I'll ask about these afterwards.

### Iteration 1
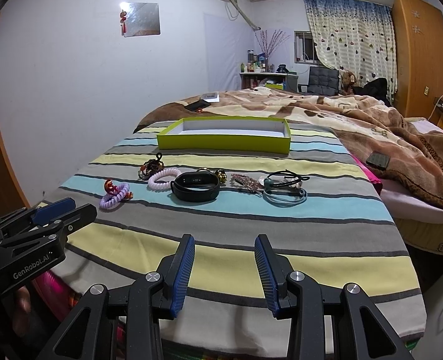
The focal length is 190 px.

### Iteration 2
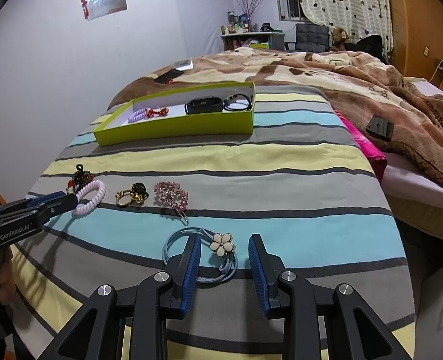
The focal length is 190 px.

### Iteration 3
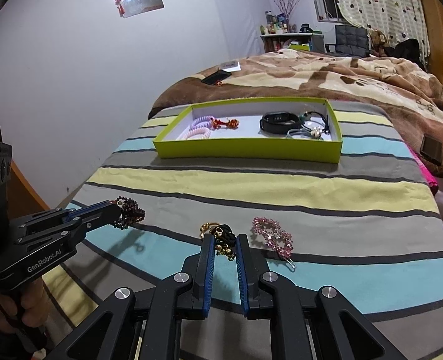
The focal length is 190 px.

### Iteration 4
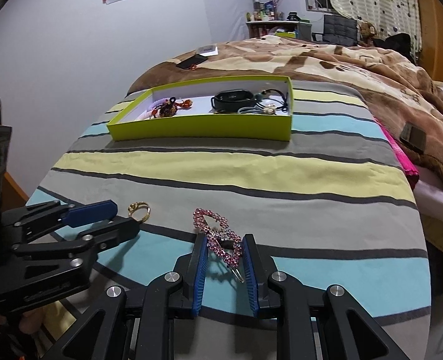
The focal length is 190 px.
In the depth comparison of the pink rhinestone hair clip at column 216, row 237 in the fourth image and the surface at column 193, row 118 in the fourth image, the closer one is the pink rhinestone hair clip at column 216, row 237 in the fourth image.
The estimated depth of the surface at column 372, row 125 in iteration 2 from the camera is 39 cm.
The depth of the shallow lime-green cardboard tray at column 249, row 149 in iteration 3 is 25 cm.
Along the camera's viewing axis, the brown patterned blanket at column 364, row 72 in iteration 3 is 71 cm out.
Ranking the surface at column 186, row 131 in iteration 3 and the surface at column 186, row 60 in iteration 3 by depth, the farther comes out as the surface at column 186, row 60 in iteration 3.
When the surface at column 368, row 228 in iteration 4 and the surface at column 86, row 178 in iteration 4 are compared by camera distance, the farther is the surface at column 86, row 178 in iteration 4.
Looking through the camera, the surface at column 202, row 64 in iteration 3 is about 167 cm away.
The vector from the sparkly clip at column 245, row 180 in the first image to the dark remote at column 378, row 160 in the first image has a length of 53 cm.
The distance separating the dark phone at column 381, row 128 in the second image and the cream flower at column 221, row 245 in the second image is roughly 53 cm.
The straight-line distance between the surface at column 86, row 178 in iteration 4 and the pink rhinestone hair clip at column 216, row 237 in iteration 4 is 23 cm.
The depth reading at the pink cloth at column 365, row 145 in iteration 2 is 33 cm.
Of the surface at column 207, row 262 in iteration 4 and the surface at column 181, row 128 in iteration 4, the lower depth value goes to the surface at column 207, row 262 in iteration 4.
